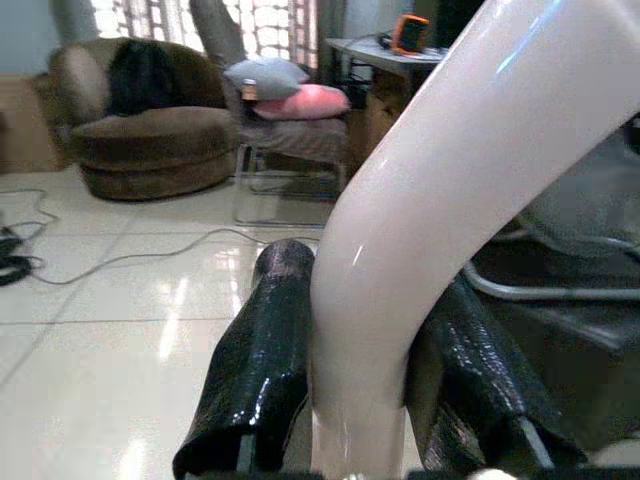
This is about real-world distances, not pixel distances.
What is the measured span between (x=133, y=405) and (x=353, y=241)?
3.118 feet

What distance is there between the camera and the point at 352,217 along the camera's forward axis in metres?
0.065

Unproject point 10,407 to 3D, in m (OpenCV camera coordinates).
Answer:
(-0.648, 0.361, 0.844)

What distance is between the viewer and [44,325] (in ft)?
3.449

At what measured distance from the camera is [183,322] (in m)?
1.063

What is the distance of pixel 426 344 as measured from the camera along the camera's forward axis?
65mm

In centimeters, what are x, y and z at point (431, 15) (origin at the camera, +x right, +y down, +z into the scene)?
(26.3, -52.1, 96.1)

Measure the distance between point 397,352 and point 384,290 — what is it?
0.046 ft

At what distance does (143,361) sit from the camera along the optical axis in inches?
37.30

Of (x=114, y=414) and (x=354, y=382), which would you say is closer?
(x=354, y=382)

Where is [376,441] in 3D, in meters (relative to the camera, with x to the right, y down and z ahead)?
(0.011, 0.041, 0.081)

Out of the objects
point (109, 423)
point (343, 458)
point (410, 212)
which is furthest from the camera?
point (109, 423)

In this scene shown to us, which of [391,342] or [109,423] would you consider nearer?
[391,342]

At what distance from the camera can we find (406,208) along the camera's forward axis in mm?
60

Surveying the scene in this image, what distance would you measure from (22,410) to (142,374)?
232 mm

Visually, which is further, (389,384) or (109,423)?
(109,423)

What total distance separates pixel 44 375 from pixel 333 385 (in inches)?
42.81

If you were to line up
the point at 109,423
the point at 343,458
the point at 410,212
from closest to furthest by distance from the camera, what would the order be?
the point at 410,212 < the point at 343,458 < the point at 109,423

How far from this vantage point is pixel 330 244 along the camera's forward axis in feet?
0.224

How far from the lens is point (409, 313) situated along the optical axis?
64mm

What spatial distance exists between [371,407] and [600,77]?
0.073 metres

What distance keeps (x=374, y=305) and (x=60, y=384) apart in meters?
1.063

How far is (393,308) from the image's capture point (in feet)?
0.209
